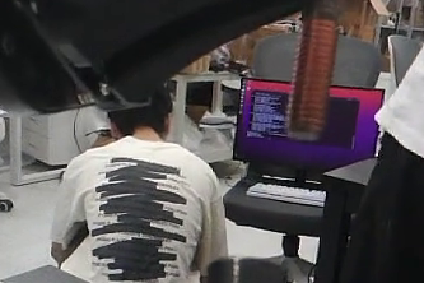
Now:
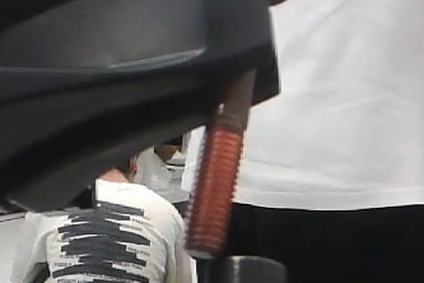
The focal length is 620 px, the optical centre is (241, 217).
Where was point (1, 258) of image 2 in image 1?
[39, 218]
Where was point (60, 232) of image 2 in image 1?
[98, 191]
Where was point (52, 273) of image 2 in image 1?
[91, 232]
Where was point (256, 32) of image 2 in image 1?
moved
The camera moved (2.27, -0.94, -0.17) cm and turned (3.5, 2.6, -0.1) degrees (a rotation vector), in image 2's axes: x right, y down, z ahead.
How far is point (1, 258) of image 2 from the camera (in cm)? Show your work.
Same point in image 1: (39, 218)
Lens distortion: small
Without the rotation = (39, 218) rotated by (-3.5, -2.6, 0.1) degrees = (7, 256)
Shift in x = 7 - 1 = 6 px, too small to triangulate
Depth by eye ~ 291.3 cm
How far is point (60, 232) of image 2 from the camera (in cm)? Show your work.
Same point in image 1: (98, 191)
Lens distortion: small
Without the rotation = (98, 191) rotated by (-3.5, -2.6, 0.1) degrees = (68, 229)
Shift in x = 68 - 60 = 8 px, too small to triangulate
Depth by eye ~ 157.6 cm
